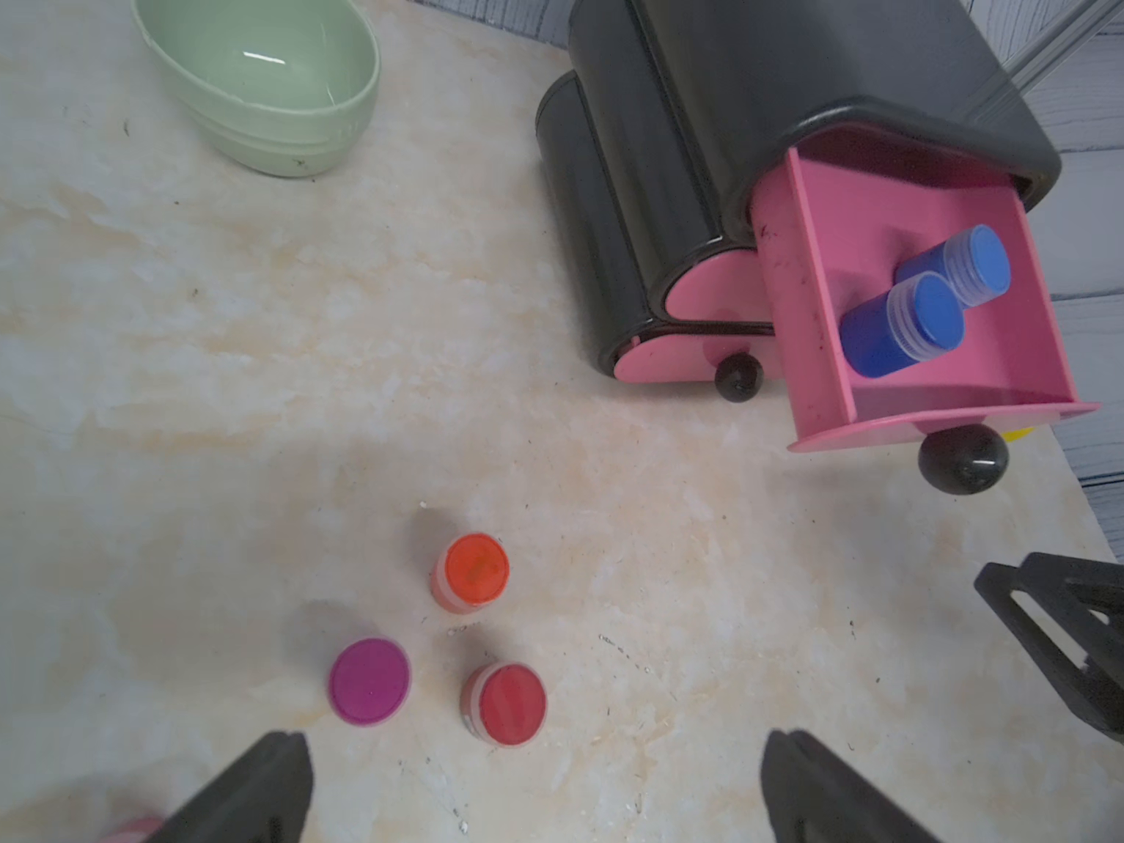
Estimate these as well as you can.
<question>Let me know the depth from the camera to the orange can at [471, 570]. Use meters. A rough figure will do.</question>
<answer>0.22m</answer>
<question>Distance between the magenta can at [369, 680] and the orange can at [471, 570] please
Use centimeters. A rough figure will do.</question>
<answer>6cm</answer>
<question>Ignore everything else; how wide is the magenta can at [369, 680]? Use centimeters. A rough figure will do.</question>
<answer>3cm</answer>
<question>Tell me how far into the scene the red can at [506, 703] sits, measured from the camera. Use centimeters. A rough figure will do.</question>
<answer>21cm</answer>
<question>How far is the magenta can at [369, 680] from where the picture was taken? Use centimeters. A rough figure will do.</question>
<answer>20cm</answer>
